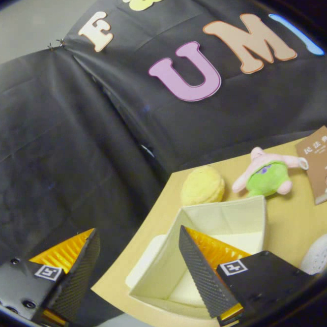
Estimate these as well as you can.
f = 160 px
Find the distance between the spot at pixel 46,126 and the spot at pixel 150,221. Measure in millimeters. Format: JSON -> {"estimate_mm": 704}
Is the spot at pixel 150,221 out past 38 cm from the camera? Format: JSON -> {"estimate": true}
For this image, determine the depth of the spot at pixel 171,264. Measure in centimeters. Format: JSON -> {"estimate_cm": 27.4}
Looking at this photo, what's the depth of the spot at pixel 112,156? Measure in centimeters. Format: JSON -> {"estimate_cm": 82.7}
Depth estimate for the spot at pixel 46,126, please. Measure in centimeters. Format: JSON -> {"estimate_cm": 60.1}
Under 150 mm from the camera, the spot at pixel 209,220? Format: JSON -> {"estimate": false}
